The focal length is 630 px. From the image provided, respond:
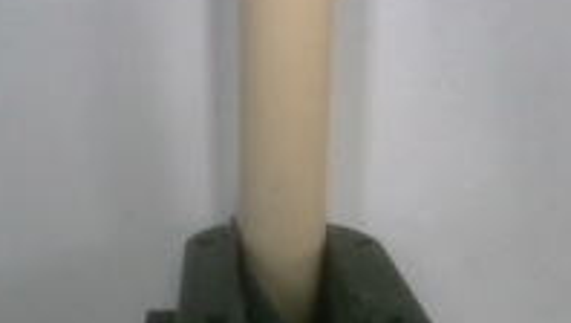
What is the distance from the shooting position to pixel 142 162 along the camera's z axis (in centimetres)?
11.7

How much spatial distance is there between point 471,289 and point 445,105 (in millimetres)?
35

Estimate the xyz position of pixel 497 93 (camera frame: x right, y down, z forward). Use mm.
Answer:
(37, -12, 118)

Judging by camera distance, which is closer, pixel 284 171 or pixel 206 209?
pixel 284 171

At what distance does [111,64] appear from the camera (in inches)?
4.46

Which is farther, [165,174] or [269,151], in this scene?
[165,174]

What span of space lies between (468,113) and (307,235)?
0.041 metres

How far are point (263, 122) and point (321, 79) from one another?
10mm

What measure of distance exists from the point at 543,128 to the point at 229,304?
71mm

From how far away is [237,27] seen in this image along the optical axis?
0.103 m

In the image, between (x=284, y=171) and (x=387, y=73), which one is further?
(x=387, y=73)

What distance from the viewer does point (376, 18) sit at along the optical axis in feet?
0.374

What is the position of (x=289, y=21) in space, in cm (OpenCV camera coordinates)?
(0.0, -1.9, 9.0)

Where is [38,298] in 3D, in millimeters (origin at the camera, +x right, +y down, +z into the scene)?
(-49, 27, 117)

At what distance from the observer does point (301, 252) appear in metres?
0.097

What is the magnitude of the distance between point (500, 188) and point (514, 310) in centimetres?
2.4

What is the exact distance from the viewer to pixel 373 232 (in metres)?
0.113

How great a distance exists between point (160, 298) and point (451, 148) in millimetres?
62

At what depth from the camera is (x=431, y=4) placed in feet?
0.378

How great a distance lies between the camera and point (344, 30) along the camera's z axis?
0.105m

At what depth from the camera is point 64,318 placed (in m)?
0.119
